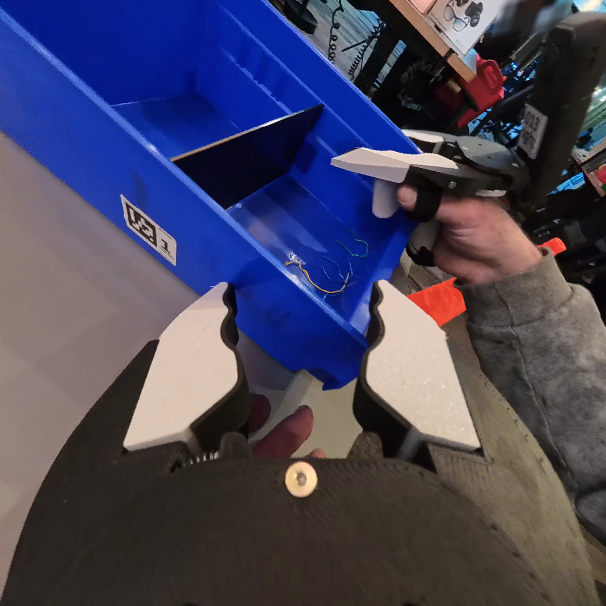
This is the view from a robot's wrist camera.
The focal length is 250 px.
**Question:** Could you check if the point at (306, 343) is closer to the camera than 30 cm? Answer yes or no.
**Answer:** Yes

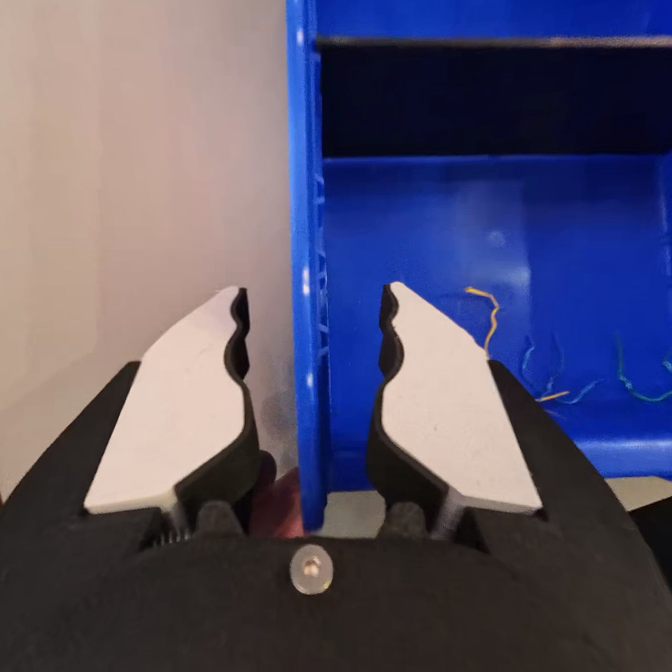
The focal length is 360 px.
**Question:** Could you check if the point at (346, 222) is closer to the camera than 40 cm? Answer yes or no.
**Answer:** Yes

